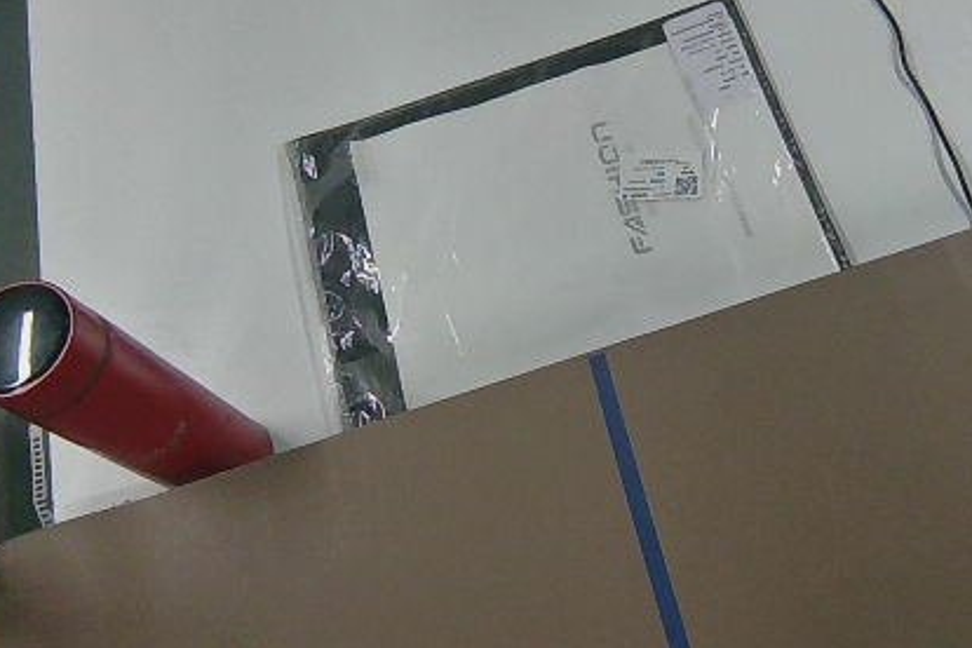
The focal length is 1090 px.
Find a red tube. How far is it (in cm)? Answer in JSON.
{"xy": [109, 407], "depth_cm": 56.5}
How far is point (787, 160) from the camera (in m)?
0.771
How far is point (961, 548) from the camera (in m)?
0.552
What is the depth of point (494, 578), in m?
0.578
